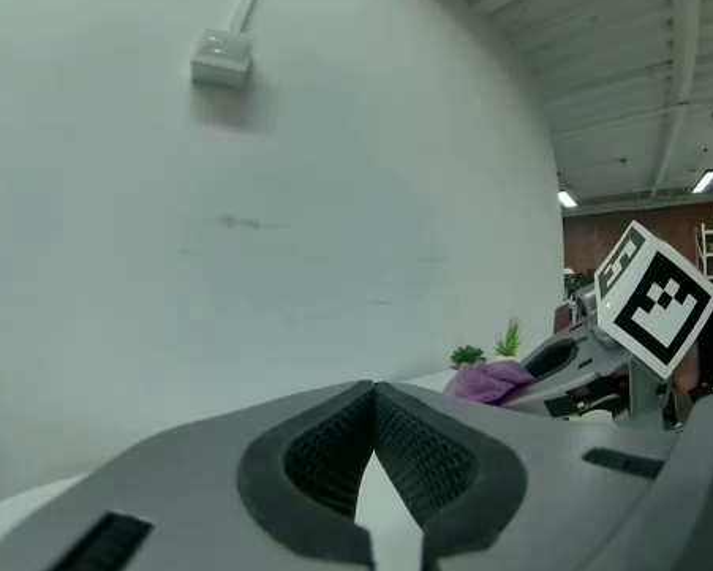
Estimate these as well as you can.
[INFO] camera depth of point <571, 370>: 14.1cm
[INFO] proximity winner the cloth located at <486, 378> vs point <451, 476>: point <451, 476>
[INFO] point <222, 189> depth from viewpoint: 30.9cm
